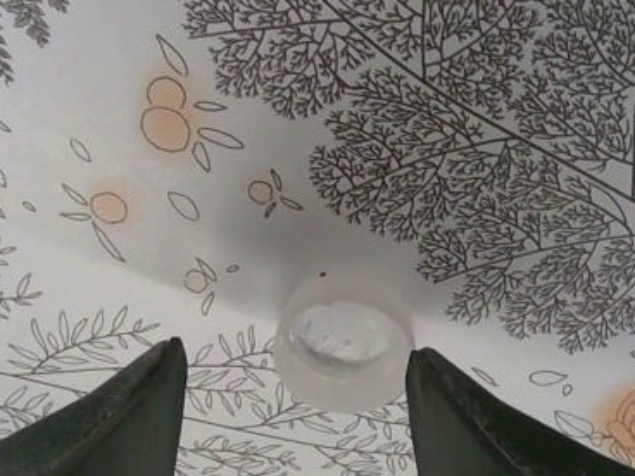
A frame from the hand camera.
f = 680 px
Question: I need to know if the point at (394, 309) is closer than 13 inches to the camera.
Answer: yes

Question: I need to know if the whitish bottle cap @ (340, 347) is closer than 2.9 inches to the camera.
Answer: no

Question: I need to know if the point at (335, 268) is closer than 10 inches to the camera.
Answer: yes

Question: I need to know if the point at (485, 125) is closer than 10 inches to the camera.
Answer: yes

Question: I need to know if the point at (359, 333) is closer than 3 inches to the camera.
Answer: no

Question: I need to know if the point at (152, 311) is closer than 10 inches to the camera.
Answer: yes

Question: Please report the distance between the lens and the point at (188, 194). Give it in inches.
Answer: Approximately 6.0 inches.

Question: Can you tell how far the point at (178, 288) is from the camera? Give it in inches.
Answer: The depth is 6.5 inches.

